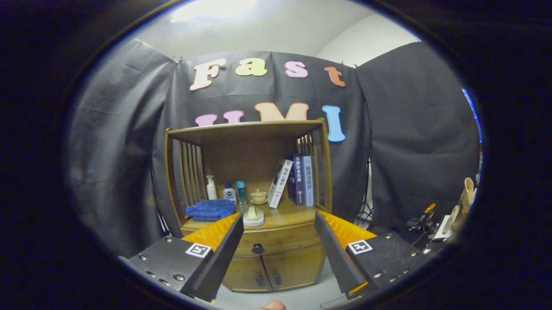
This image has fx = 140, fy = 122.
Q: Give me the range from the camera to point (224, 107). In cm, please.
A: 78.0 cm
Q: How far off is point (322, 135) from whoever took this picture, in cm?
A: 47.0 cm
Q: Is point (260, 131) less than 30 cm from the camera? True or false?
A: false
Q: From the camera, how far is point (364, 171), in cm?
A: 104.4 cm
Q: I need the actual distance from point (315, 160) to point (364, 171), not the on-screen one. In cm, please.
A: 76.6 cm
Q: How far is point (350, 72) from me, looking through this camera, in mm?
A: 1031 mm
